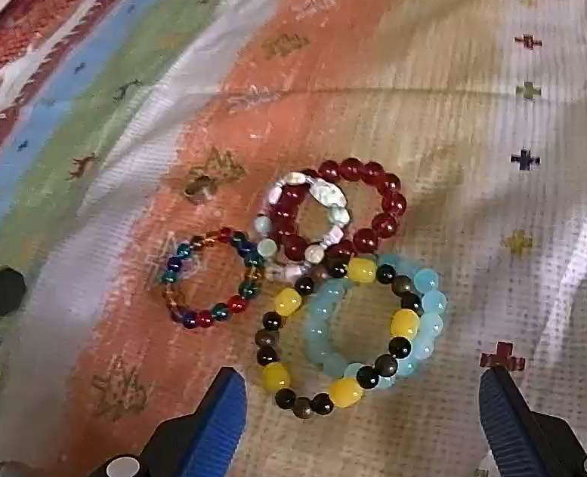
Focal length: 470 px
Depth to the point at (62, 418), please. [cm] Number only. 23.9
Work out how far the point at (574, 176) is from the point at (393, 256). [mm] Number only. 109
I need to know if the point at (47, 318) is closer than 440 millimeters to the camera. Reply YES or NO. YES
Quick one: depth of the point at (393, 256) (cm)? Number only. 22.9
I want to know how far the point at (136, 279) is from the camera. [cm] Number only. 27.7
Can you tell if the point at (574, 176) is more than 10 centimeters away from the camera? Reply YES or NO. YES
